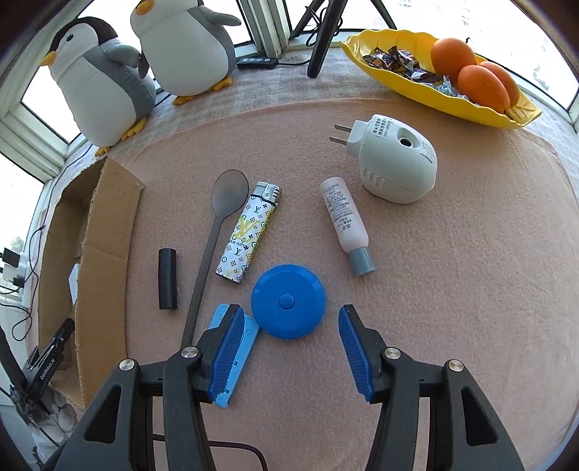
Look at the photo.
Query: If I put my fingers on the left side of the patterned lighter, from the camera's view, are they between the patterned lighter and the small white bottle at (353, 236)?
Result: No
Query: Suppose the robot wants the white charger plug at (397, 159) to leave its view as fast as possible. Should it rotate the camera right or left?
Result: Left
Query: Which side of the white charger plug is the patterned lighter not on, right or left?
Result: Right
